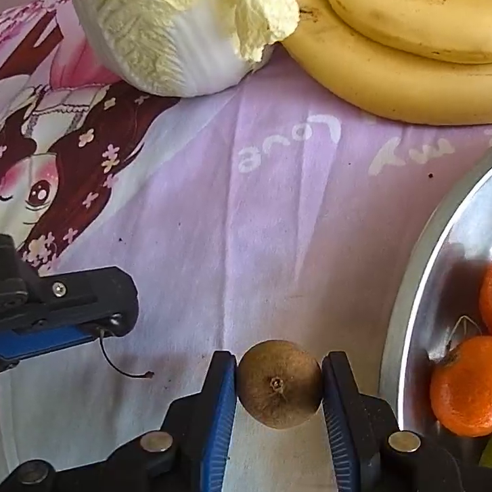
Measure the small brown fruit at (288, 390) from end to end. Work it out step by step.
Physical span ≈ 2.7 cm
Edges: (241, 359), (316, 409)
Span in pixels = sqrt((316 - 241)^2 + (409 - 359)^2) = 90 px
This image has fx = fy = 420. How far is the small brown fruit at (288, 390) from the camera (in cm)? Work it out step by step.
Distance = focal length * physical span / span in pixels = 420 * 2.7 / 90 = 12.6 cm
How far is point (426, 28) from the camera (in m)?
0.153
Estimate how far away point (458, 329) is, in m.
0.147
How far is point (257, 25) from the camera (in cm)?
14.5
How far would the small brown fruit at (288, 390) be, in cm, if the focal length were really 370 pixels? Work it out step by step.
Distance = focal length * physical span / span in pixels = 370 * 2.7 / 90 = 11.1 cm
